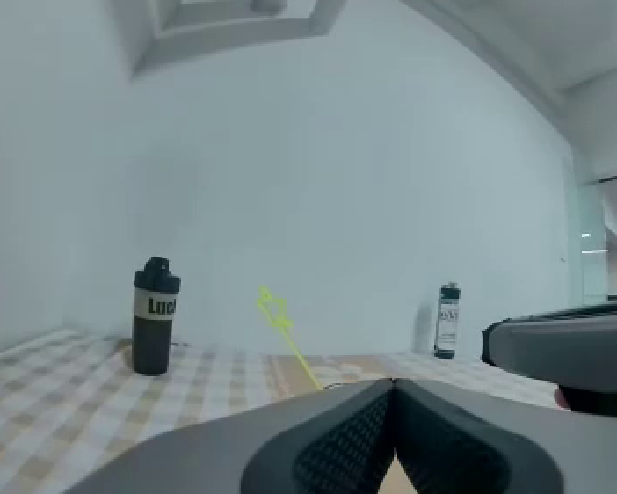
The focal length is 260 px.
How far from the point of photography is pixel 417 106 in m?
0.97

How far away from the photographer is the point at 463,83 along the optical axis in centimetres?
108.6

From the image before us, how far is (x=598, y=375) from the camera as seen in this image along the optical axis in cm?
6.1

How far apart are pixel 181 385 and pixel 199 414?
105 mm

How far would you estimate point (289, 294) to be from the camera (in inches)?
30.43

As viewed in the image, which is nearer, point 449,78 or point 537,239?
point 449,78

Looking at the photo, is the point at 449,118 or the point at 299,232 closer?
the point at 299,232

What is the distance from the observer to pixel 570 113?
5.696 feet

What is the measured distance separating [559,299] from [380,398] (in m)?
1.93

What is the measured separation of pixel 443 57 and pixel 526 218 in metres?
1.01

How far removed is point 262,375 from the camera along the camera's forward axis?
0.57 m

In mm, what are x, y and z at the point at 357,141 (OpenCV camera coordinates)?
(156, -368, 879)

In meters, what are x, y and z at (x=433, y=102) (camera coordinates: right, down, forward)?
(0.518, -0.658, 1.000)

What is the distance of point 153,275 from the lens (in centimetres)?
48.8

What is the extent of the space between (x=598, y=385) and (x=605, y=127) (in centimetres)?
329.2

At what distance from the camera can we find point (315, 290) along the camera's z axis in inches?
31.21

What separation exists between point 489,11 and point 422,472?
2.98m

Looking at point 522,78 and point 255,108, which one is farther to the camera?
point 522,78

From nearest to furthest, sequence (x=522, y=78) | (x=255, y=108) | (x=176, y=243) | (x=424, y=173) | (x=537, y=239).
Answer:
(x=176, y=243), (x=255, y=108), (x=424, y=173), (x=537, y=239), (x=522, y=78)

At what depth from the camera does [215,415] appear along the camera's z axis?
0.38m

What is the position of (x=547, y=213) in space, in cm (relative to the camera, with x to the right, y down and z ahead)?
(148.3, -21.9, 121.6)

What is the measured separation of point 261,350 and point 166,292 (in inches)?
13.11

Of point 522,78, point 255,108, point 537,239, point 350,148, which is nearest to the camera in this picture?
point 255,108
